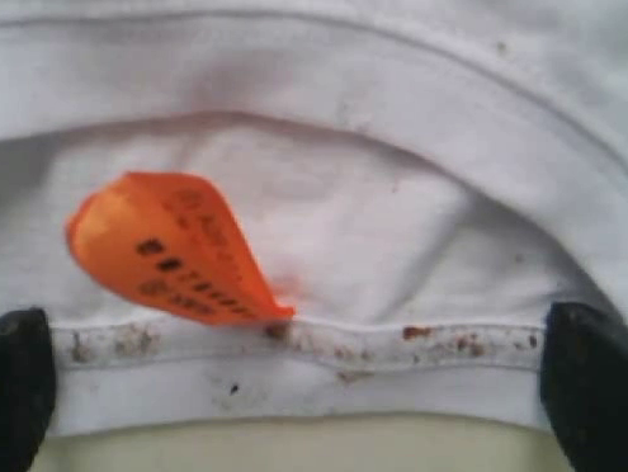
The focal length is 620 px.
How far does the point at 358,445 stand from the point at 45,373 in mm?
66

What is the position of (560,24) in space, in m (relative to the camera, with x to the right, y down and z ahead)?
(0.039, -0.033, 0.098)

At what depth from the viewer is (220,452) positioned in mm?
139

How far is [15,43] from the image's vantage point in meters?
0.099

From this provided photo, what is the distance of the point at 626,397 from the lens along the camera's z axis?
0.097 metres

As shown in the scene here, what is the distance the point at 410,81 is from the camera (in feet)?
0.335

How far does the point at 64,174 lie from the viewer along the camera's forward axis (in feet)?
0.358

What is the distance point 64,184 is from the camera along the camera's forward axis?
0.361 feet

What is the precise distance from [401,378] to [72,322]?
0.066m

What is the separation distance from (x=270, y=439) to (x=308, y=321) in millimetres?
32

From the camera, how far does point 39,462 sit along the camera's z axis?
0.458ft

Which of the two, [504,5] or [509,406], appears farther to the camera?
[509,406]

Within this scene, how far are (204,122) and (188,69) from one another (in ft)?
0.036

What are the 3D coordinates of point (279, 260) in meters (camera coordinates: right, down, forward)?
(-0.006, 0.005, 0.117)

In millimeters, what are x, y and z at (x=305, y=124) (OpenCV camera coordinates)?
(-2, -19, 107)

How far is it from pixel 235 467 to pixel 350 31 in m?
0.096

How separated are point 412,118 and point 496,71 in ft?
0.050

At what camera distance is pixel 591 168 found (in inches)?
4.30

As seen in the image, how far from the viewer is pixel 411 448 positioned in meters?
0.143
